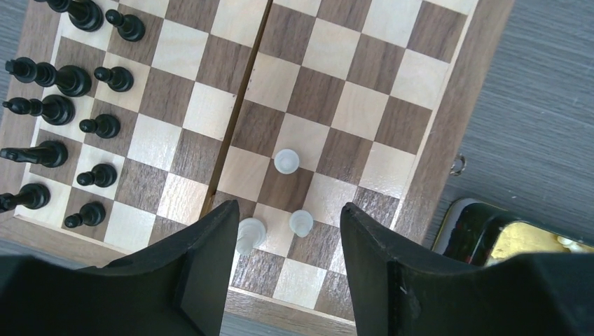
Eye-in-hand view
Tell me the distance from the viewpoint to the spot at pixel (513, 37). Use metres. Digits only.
0.212
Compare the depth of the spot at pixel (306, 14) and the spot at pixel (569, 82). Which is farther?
spot at pixel (569, 82)
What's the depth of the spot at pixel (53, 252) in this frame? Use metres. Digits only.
0.207
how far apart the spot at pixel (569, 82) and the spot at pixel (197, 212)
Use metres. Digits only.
0.279
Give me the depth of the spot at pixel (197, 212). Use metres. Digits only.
0.201
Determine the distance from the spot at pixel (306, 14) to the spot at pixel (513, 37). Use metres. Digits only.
0.150
